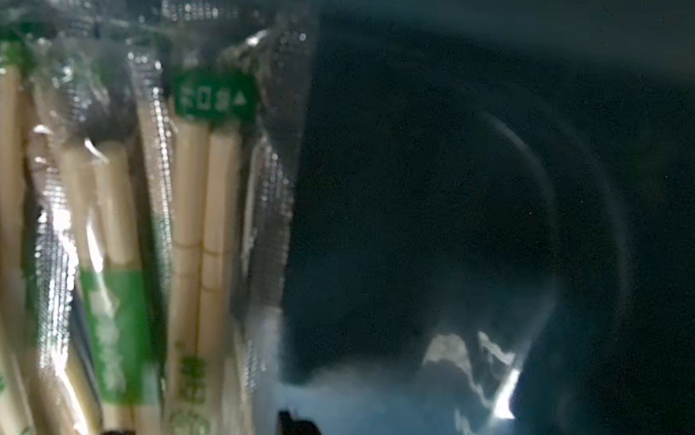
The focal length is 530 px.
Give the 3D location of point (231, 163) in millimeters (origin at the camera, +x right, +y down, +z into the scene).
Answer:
(-18, -8, 79)

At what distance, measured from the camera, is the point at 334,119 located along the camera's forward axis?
0.089 metres

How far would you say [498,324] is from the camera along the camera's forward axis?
0.110m

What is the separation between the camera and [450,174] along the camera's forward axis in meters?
0.096

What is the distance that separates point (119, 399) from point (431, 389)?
6.0 cm

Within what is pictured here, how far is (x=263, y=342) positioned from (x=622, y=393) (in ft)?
0.186

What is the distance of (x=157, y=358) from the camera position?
8.7 cm

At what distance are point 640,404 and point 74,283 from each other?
9.0cm

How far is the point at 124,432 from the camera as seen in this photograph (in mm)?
89

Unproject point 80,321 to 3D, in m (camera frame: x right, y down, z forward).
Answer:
(-0.044, 0.017, 0.082)

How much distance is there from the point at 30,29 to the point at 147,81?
18 millimetres

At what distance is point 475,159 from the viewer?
0.314 ft

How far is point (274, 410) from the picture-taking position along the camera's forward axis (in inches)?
4.20

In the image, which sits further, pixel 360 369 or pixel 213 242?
pixel 360 369

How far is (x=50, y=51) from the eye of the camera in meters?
0.066

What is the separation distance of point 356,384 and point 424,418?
0.015 m

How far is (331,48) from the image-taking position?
8.3 cm

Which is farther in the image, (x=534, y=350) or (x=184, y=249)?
(x=534, y=350)

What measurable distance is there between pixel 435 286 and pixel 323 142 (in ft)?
0.108

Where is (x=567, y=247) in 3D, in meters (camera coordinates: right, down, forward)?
(0.034, 0.004, 0.103)
